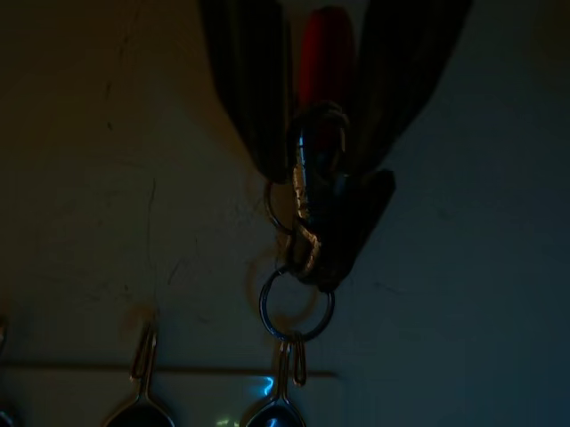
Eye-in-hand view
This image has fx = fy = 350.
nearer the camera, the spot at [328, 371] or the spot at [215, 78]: spot at [215, 78]
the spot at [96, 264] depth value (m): 0.118
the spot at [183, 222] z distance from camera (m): 0.123
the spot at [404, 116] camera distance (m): 0.074
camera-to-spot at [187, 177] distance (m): 0.122
